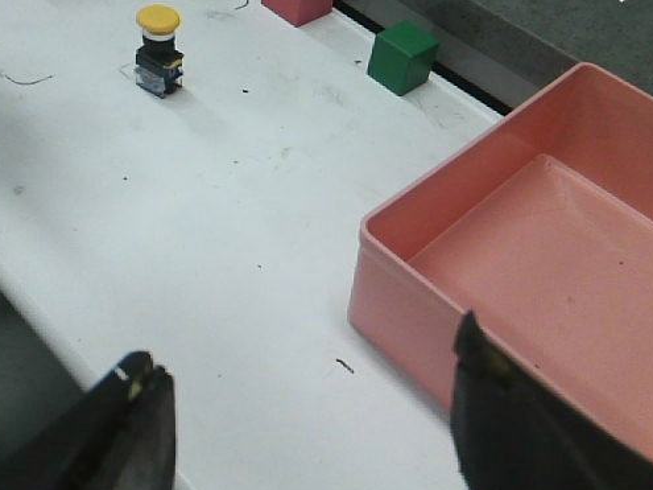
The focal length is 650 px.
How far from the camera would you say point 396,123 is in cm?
64.2

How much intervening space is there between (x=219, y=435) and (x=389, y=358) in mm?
130

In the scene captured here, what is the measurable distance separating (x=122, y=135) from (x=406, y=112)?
28.0 centimetres

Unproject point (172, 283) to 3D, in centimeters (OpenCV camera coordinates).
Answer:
(-11.4, 2.8, 47.5)

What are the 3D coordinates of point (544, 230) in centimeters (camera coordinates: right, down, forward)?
(18.8, -1.3, 57.3)

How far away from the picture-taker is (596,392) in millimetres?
478

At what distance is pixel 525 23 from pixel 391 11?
0.154 meters

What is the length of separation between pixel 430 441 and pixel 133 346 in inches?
8.11

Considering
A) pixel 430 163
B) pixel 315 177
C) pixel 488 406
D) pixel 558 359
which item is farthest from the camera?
pixel 430 163

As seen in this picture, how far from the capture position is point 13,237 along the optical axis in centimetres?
47.4

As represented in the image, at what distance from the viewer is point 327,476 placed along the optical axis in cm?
40.8

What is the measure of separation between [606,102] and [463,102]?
0.483 feet

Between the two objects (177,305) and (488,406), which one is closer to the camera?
(488,406)

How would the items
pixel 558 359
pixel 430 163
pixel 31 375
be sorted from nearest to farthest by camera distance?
pixel 558 359, pixel 430 163, pixel 31 375

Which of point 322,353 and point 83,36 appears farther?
point 83,36

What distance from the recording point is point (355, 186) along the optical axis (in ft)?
1.888

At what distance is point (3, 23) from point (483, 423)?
681 mm

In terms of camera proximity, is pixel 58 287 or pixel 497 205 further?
pixel 497 205

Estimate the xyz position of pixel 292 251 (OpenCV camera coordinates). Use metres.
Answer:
(-0.027, 0.005, 0.516)

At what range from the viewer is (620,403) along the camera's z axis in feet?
1.561

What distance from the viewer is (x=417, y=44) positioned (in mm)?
648

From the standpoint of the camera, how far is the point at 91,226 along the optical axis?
0.493m

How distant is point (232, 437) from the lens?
411 millimetres
